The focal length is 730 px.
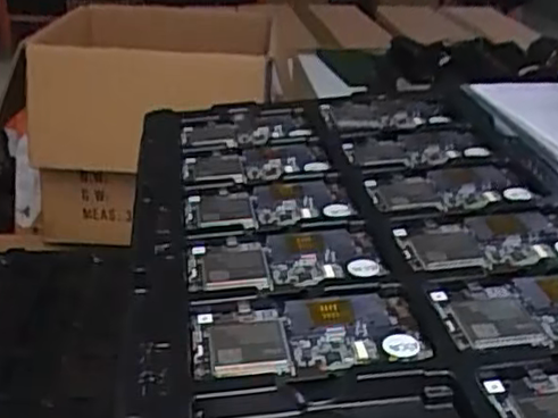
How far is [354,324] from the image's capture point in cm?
40.9

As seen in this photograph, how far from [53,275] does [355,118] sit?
60.3cm

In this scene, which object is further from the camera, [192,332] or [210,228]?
[210,228]

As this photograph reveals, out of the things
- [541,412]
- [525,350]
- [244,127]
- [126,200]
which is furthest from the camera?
[126,200]

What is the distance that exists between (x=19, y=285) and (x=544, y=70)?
809 millimetres

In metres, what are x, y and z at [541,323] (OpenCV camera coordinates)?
(0.149, 0.065, 0.412)

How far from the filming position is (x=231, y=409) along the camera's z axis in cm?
35.9

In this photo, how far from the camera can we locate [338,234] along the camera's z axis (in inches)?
20.15

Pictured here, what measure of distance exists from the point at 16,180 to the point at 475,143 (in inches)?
54.40

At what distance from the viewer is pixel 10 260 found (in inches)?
45.04

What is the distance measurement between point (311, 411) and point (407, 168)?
301mm

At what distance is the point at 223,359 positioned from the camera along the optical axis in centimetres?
38.8

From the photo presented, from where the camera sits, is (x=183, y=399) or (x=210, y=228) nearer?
(x=183, y=399)

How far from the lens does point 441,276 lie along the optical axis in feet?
1.50

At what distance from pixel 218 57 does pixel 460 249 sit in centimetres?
70.9

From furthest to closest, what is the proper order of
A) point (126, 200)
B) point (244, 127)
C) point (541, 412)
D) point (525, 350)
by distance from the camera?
1. point (126, 200)
2. point (244, 127)
3. point (525, 350)
4. point (541, 412)

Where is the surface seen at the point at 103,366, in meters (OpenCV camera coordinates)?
(-0.215, 0.194, 0.898)

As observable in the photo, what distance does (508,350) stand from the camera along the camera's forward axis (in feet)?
1.28

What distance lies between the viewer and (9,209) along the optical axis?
6.155 ft

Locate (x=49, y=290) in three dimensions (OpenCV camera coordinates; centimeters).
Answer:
(-34.0, 12.0, 108.0)

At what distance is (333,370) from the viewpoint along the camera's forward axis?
0.38 meters

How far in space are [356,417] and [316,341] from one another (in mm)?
50

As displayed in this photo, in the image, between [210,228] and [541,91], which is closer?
[210,228]
